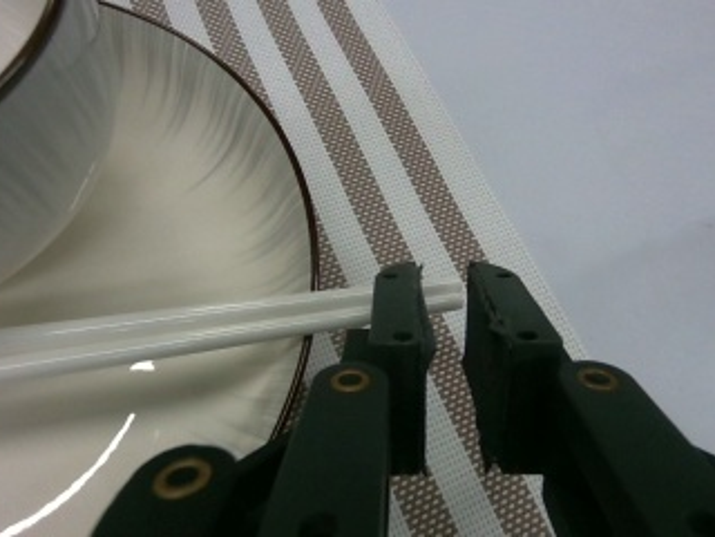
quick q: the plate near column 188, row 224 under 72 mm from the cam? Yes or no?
no

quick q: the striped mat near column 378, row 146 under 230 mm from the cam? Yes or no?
yes

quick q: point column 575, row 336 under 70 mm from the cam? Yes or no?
no

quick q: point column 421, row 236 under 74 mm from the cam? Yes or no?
no

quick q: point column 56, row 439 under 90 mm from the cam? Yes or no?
no

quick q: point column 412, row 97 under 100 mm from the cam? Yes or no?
no

